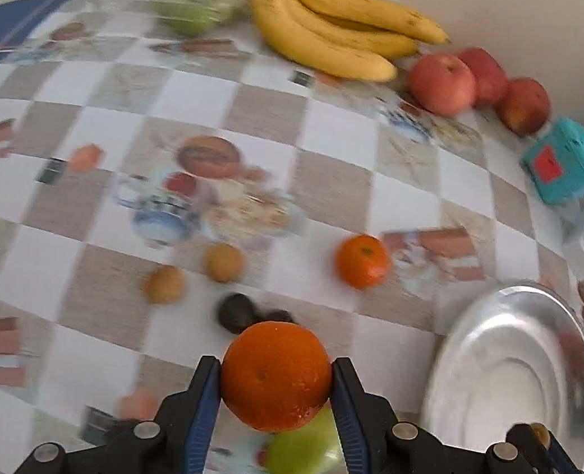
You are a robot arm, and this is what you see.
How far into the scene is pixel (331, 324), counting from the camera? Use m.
approx. 0.227 metres
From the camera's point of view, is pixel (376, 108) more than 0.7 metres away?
no
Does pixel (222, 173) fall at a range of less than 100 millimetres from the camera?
no
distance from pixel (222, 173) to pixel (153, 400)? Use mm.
approx. 170 millimetres
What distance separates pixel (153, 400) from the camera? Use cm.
approx. 18.3 centimetres
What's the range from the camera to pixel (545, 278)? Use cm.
approx. 28.8 centimetres
